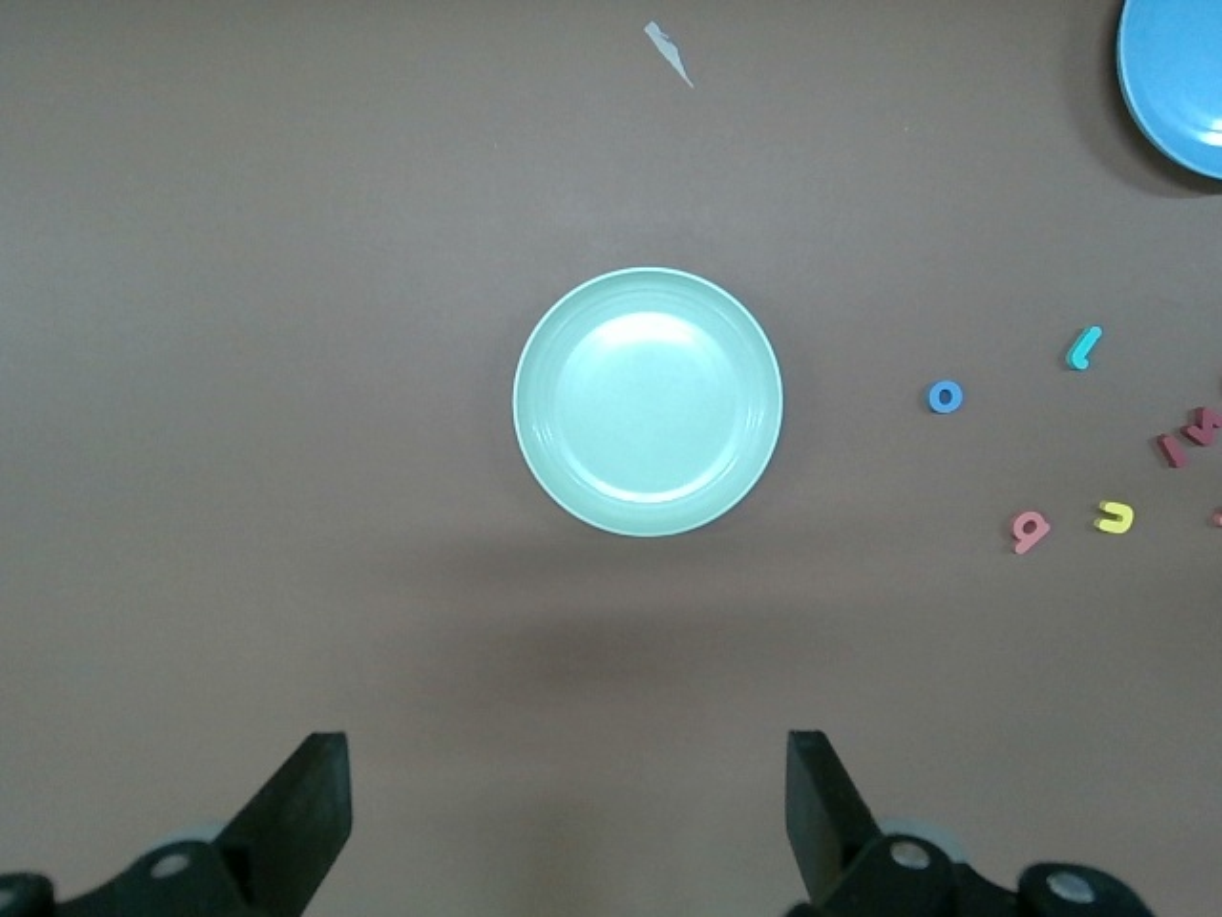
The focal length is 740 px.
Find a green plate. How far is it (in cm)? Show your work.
Position in the image: (646, 386)
Opposite edges: (514, 402), (781, 402)
Span in the image = 781 - 514 = 267 px
Real span ~ 19.6 cm
Distance from the camera = focal length * real span / span in the image = 740 * 19.6 / 267 = 54.3 cm
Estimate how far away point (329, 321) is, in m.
0.563
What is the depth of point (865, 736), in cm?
60.3
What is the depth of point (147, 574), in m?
0.590
